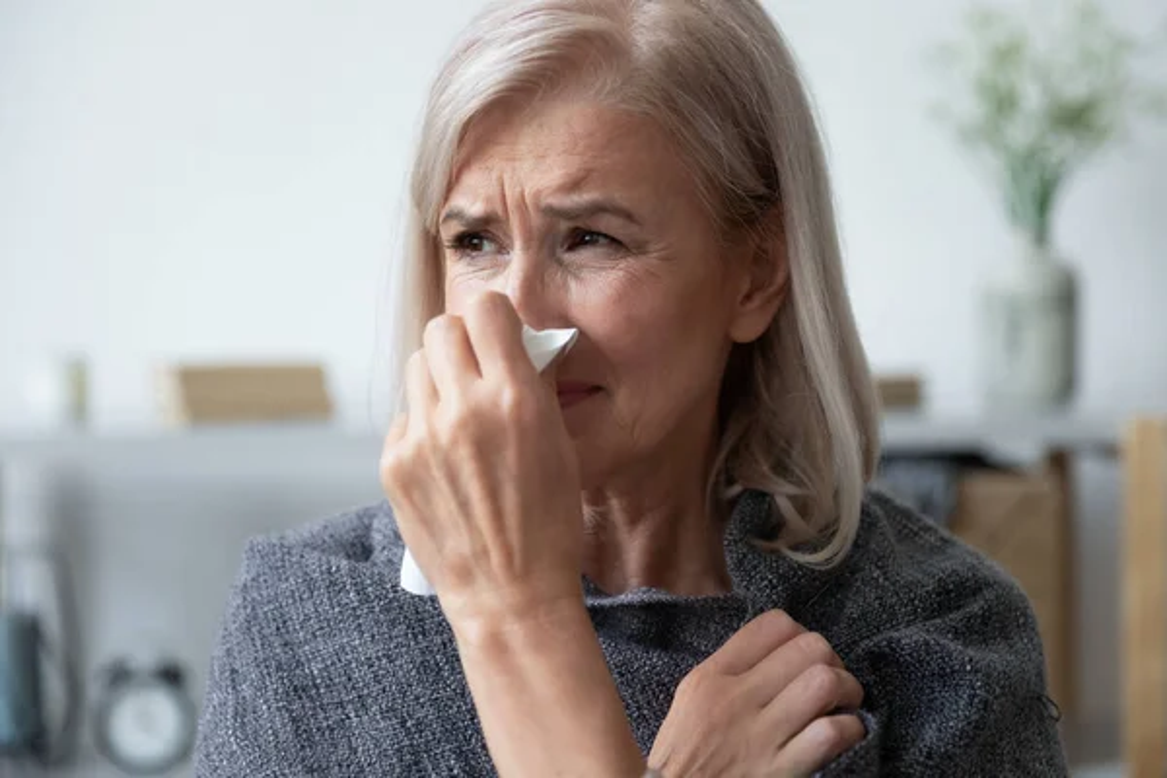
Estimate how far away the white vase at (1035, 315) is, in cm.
286.3
